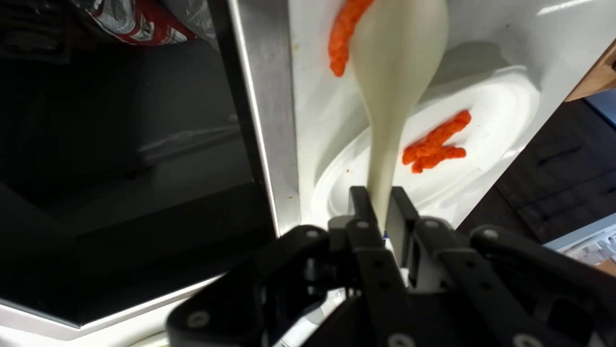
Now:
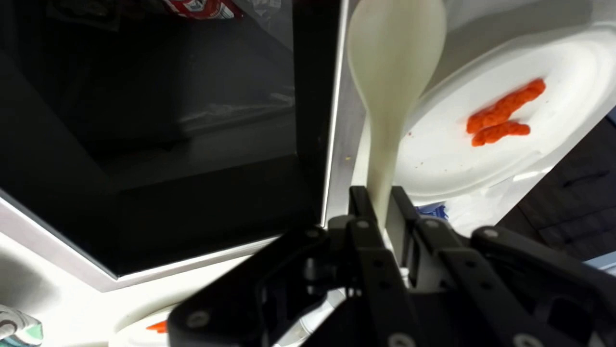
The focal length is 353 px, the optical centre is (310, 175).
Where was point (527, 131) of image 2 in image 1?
[464, 153]
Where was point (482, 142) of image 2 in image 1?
[421, 169]
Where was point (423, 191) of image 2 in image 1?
hidden
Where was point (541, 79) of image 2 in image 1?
[466, 110]
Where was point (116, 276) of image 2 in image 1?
[78, 326]
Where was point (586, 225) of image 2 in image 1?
[561, 201]
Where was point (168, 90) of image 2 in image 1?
[125, 120]
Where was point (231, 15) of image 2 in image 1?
[183, 38]
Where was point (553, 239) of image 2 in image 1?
[531, 217]
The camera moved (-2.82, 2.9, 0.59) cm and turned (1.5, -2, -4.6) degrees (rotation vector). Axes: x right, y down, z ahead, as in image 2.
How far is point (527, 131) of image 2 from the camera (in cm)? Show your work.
In image 1: (464, 153)
Lens distortion: small
Corrected for the turn = (464, 153) rotated by (-1.5, 2, 4.6) degrees = (480, 175)
Shift in x = 480 - 527 = -47 px
Pixels from centre = 480 - 310 = 170 px
Depth = (focal length * move right - pixels from centre * move ahead) / shift = (353 * (-2.82) - 170 * 0.59) / (-47) = (-995.46 - 100.3) / (-47) = -1095.76 / (-47) = 23.3 cm
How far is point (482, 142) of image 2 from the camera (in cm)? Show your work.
In image 1: (421, 169)
Lens distortion: small
Corrected for the turn = (421, 169) rotated by (-1.5, 2, 4.6) degrees = (434, 188)
Shift in x = 434 - 482 = -48 px
Pixels from centre = 434 - 310 = 124 px
Depth = (focal length * move right - pixels from centre * move ahead) / shift = (353 * (-2.82) - 124 * 0.59) / (-48) = (-995.46 - 73.16) / (-48) = -1068.62 / (-48) = 22.3 cm
